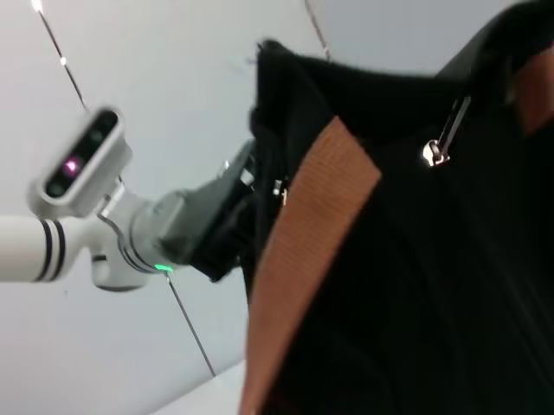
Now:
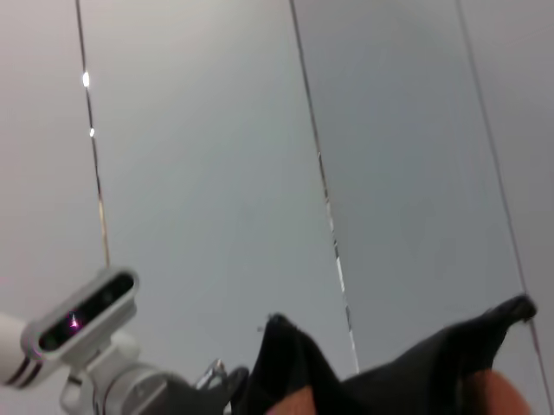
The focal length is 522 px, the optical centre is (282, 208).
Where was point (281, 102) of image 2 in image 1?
out of view
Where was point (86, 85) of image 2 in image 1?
out of view
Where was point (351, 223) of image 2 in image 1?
[353, 53]
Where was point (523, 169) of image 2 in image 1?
out of view
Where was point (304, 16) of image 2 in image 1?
out of view
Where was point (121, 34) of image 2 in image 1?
out of view
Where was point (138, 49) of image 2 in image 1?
out of view
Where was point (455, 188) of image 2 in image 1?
out of view
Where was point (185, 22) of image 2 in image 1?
out of view
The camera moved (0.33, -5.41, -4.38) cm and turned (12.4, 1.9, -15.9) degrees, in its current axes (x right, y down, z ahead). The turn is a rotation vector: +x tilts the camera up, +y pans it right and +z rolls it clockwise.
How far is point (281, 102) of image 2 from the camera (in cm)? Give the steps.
In image 1: out of view, so can't triangulate
Depth by eye: about 96.2 cm
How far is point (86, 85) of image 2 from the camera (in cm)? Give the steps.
In image 1: out of view, so can't triangulate
Depth by eye: about 83.1 cm
